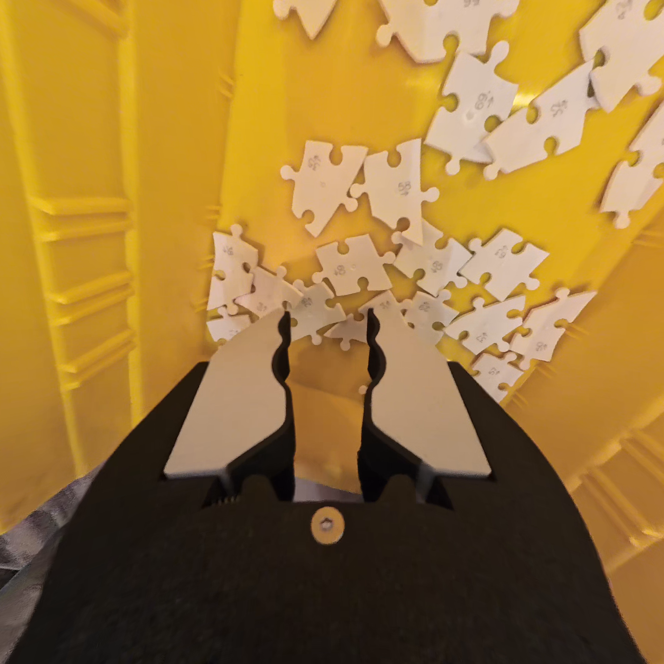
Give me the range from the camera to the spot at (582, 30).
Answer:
about 9.1 centimeters
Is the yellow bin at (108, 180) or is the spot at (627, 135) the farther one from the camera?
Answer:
the spot at (627, 135)
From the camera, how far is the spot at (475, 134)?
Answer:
about 10.7 centimeters
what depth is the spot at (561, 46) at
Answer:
about 9.6 centimeters
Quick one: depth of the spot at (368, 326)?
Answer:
about 12.1 centimeters
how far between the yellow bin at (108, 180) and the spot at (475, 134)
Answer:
about 12.5 centimeters
